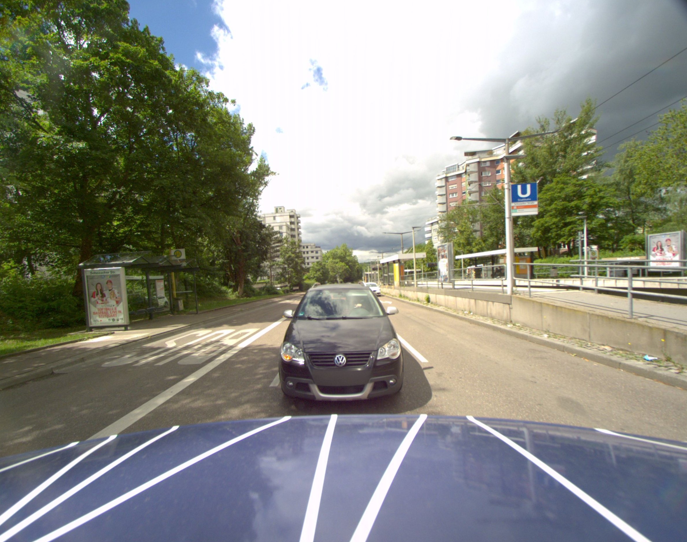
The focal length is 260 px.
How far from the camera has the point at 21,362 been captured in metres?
5.67

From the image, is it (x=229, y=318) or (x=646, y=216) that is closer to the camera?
(x=229, y=318)

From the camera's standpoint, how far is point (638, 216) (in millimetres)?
41932

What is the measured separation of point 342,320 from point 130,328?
9.63 m

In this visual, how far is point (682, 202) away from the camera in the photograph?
104 feet

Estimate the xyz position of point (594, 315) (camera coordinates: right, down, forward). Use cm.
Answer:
(517, 93, 561)

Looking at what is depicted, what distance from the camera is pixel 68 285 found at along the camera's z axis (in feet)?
44.8

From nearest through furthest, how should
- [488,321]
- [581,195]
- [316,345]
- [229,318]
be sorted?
[316,345] → [488,321] → [229,318] → [581,195]

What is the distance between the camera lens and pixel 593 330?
203 inches

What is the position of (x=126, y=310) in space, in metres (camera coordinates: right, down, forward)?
(-7.58, 1.37, 8.88)

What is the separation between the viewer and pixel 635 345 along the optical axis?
4426 millimetres

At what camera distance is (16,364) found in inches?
217

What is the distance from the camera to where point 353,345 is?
323 cm

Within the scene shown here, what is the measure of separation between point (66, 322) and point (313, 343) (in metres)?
13.3

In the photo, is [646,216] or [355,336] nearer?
[355,336]

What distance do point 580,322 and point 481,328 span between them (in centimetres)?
283

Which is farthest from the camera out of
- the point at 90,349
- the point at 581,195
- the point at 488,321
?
the point at 581,195

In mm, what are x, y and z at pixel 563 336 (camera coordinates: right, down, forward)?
(4757, 1423, 5836)

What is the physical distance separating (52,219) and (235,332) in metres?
8.19

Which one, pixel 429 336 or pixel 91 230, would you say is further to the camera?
pixel 91 230

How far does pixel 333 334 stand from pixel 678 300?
16.6 metres

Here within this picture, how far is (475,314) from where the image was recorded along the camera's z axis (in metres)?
9.73

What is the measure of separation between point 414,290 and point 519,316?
10.5 meters
